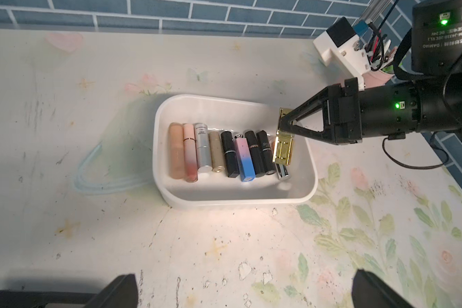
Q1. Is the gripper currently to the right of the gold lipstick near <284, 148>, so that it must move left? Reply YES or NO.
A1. NO.

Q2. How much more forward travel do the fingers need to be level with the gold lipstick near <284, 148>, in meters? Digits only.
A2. 0.233

